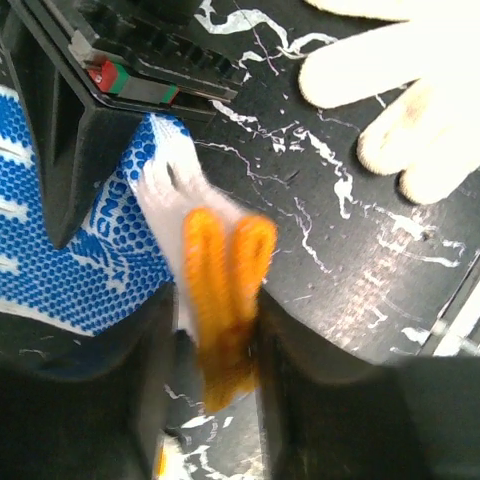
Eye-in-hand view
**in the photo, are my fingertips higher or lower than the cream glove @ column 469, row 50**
In the photo, the fingertips appear lower than the cream glove @ column 469, row 50.

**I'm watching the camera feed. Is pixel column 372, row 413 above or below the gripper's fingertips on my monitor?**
In the picture, pixel column 372, row 413 is below the gripper's fingertips.

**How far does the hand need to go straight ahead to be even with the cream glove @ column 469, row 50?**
122 millimetres ahead.

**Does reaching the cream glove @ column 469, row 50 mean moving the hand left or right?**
I'd say right.

